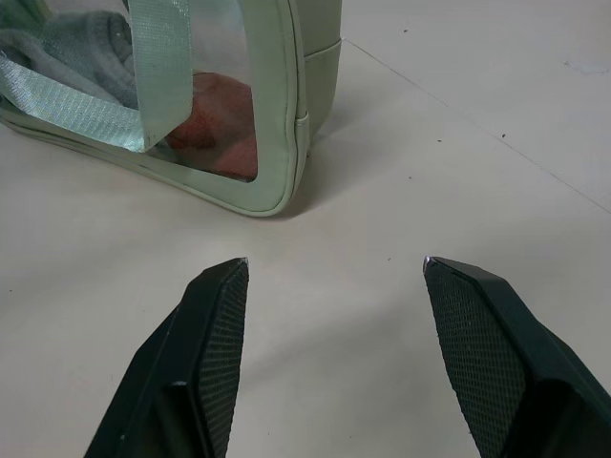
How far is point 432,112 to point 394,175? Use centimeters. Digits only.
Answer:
7.7
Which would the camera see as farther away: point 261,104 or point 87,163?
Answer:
point 87,163
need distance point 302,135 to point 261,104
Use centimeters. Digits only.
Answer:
2.4
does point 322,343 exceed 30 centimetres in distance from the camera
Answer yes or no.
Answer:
No.
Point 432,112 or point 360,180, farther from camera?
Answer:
point 432,112
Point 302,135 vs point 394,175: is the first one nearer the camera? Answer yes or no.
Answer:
Yes.
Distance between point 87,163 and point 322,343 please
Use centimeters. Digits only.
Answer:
20.4
